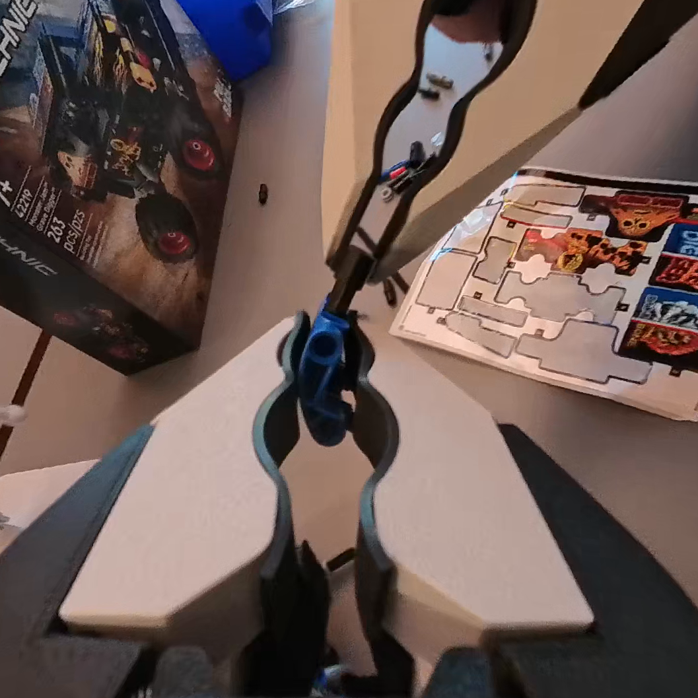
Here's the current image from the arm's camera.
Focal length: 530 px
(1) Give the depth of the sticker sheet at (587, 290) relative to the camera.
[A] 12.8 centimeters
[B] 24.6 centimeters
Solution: [B]
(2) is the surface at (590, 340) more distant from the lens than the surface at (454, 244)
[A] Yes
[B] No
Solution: [B]
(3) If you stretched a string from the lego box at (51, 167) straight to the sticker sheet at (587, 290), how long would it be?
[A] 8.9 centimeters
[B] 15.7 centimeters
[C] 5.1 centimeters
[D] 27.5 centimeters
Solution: [D]
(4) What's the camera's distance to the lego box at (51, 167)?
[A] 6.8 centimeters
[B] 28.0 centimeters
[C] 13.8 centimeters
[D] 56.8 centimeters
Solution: [B]
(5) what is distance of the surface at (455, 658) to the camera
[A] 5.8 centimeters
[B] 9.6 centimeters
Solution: [A]
